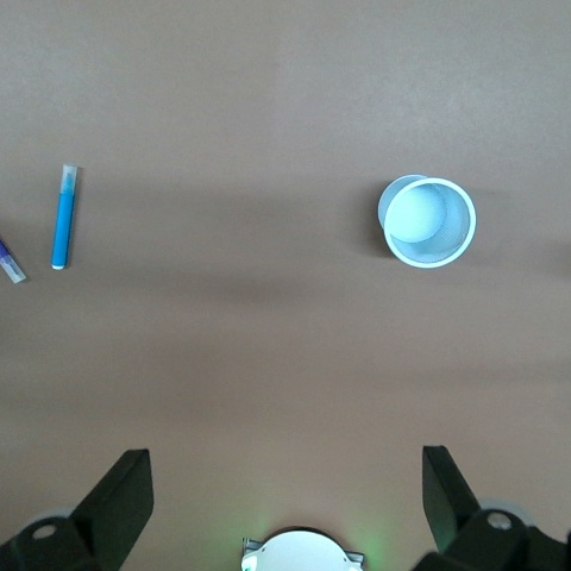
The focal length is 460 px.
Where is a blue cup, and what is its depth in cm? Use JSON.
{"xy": [427, 214], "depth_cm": 53.8}
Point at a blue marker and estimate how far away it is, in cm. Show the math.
Position in the image: (70, 171)
Opposite edges: (57, 269), (71, 165)
Apparent span = √((71 − 57)² + (269 − 165)²) = 105 px
Physical span ≈ 13.0 cm
Distance from the camera = focal length × physical span / apparent span = 460 × 13.0 / 105 = 57.0 cm
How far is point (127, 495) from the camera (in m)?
0.131
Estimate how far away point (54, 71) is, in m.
0.516
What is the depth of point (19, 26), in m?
0.503
